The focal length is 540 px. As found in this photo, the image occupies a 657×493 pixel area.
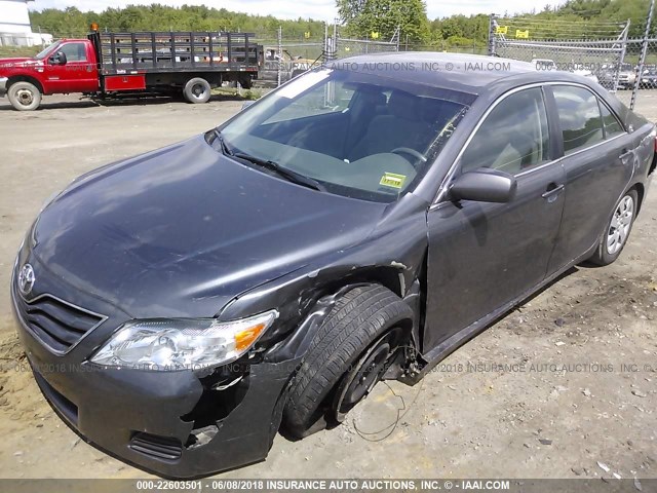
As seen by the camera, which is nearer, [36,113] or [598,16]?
[36,113]

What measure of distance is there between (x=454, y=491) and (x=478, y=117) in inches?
75.4

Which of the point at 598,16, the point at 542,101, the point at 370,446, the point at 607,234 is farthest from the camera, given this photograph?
the point at 598,16

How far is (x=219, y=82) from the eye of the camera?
54.7 feet

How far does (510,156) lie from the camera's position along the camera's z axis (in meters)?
3.23

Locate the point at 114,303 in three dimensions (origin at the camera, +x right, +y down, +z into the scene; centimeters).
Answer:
(-82, 22, 208)

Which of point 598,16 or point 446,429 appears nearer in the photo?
point 446,429

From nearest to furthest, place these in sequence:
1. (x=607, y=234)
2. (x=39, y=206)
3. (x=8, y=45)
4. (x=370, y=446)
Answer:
(x=370, y=446) → (x=607, y=234) → (x=39, y=206) → (x=8, y=45)

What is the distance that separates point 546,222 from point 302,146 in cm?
163

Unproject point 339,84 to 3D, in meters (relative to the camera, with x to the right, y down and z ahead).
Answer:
(0.07, -1.07, 3.58)

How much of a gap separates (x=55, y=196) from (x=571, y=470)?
3097mm

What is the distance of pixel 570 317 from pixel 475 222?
164 cm

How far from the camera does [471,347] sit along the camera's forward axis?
3602 mm

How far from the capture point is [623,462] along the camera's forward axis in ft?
8.80

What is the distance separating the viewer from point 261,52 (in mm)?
16891

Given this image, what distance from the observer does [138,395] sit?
2.02 m

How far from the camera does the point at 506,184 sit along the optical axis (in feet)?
8.71

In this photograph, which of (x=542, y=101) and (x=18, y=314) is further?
(x=542, y=101)

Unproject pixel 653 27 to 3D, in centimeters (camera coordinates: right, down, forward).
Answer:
(2265, -1528, 3781)

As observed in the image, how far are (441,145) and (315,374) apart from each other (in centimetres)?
139

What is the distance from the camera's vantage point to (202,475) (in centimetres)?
218

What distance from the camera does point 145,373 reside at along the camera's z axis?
2010 millimetres

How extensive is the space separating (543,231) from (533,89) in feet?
2.97
